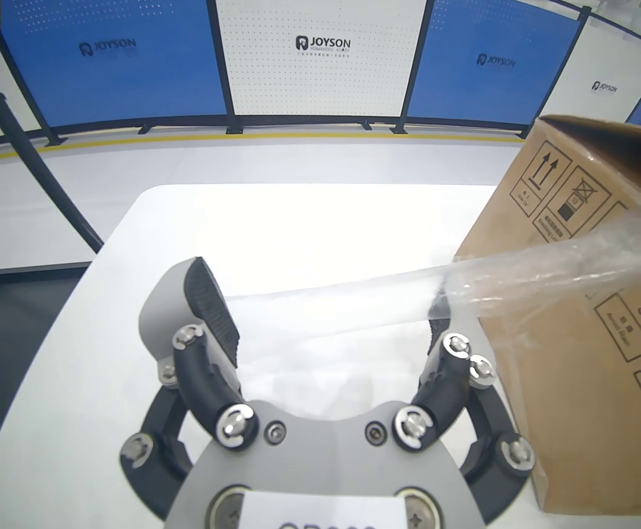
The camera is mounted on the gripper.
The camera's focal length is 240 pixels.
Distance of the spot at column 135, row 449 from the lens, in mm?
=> About 67 mm
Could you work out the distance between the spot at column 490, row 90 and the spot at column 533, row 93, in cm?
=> About 50.5 cm
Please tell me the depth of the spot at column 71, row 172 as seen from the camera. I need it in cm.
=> About 147.9 cm
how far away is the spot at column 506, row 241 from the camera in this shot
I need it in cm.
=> About 19.8 cm
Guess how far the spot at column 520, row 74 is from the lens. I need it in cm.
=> About 195.9 cm
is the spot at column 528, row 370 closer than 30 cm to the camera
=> Yes
